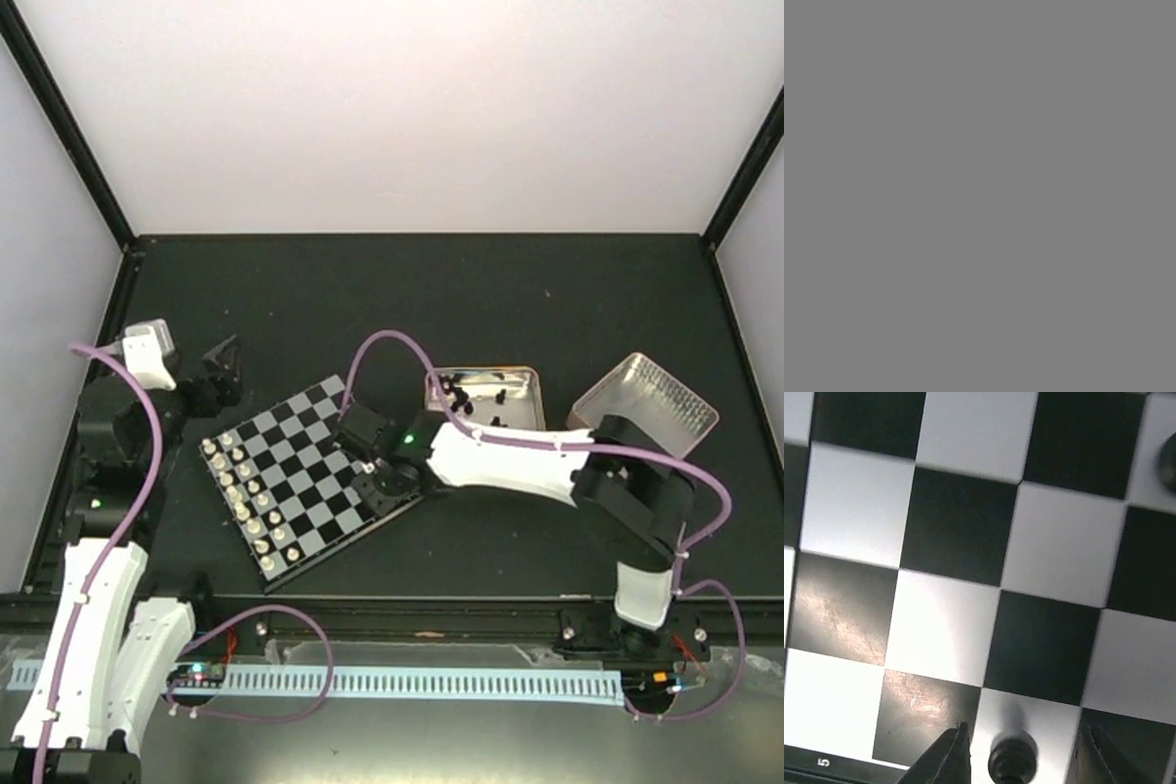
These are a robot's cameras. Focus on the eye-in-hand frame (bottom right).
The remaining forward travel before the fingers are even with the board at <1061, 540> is 0.040 m.
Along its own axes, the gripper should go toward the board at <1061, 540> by 0.011 m to the right and 0.042 m up.
